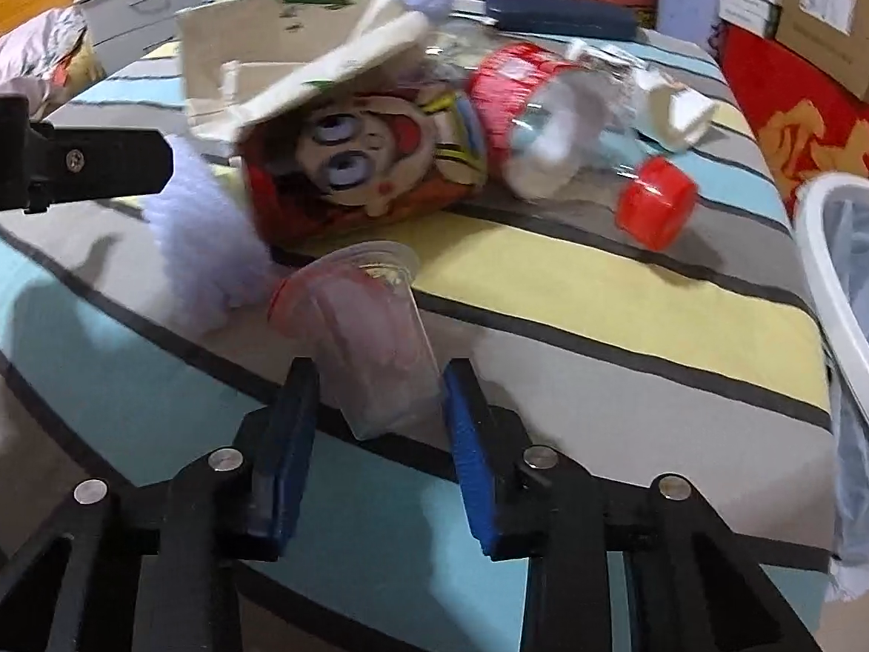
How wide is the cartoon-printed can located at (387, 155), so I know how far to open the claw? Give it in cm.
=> 4.5
